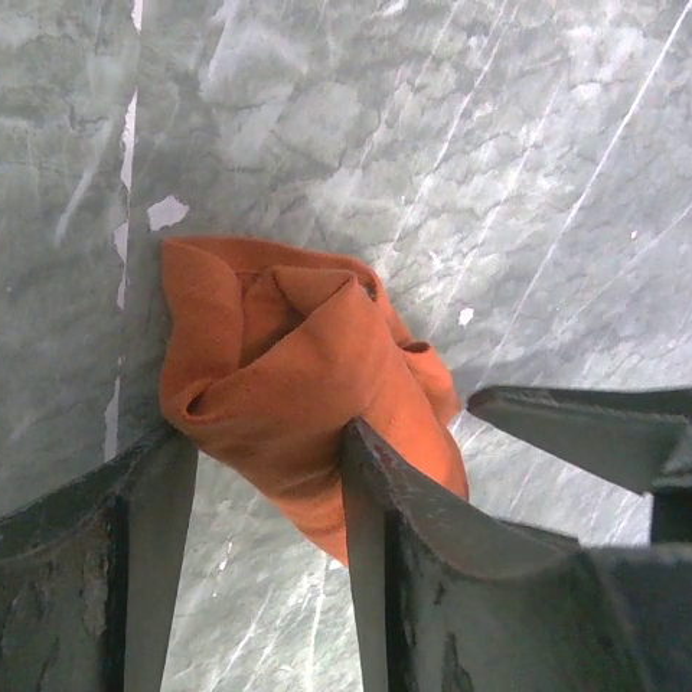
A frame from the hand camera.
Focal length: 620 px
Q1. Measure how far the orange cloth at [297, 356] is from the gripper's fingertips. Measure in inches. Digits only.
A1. 1.1

